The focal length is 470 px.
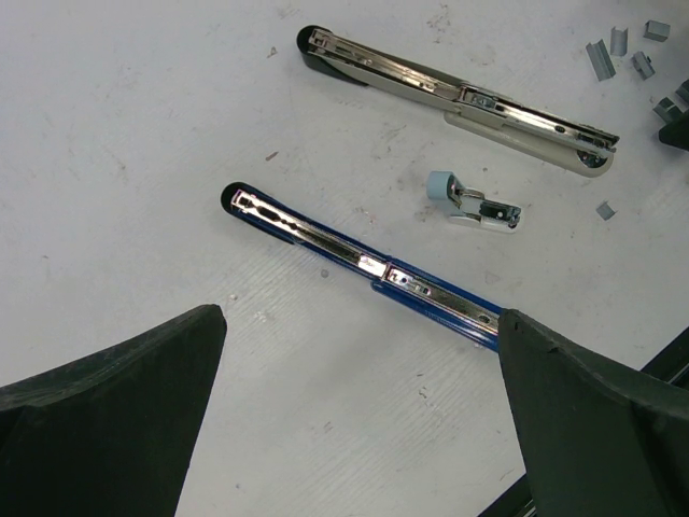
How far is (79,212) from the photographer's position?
15.81 inches

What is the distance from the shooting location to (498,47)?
0.412 metres

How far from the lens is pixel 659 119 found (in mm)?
406

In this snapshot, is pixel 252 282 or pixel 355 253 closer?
pixel 355 253

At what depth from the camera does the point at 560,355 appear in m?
0.097

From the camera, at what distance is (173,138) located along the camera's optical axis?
1.334 ft

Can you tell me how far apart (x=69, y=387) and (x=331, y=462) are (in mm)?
335

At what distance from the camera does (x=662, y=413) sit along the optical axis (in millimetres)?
64

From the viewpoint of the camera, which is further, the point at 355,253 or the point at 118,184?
the point at 118,184

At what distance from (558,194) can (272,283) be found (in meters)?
0.261

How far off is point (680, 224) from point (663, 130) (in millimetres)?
87

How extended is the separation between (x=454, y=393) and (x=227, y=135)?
0.293 m

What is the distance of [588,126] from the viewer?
0.373m

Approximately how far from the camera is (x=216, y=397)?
1.275ft

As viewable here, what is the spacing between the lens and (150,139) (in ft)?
1.334

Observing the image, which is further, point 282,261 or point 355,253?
point 282,261

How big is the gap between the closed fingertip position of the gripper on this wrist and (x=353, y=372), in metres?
0.253

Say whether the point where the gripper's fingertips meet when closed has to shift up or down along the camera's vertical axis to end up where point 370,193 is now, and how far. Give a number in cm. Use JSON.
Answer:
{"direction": "up", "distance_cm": 7.5}

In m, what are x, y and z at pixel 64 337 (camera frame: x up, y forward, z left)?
(-0.065, 0.393, 0.229)

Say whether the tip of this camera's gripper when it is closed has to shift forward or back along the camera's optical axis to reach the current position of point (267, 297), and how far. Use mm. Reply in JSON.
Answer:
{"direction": "forward", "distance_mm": 246}

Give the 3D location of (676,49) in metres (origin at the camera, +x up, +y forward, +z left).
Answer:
(0.195, 0.411, -0.309)

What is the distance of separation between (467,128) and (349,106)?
0.106 m

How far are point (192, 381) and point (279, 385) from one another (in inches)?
10.69

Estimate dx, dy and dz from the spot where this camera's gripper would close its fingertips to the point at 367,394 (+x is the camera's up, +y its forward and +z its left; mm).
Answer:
(-95, 239, -15)

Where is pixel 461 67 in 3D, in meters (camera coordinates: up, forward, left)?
(0.171, 0.411, -0.105)
